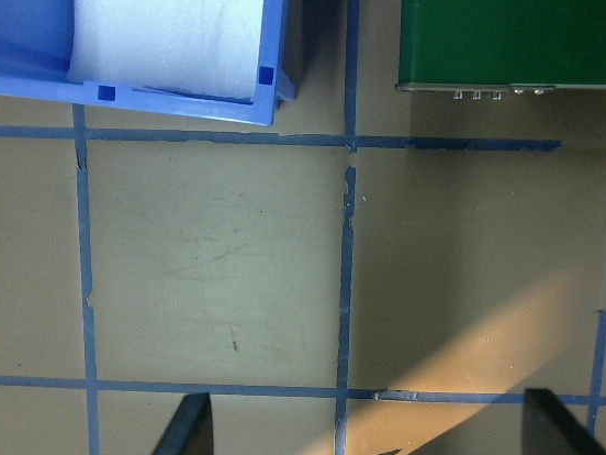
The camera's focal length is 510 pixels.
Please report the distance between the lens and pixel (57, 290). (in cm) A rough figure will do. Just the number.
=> 49
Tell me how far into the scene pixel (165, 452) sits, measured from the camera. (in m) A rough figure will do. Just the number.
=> 0.12
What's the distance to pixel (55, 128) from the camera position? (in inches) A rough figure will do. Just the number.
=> 18
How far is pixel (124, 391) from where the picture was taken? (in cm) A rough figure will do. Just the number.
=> 50
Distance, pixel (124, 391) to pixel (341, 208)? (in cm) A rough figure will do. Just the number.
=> 28
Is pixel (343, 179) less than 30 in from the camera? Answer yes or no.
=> yes
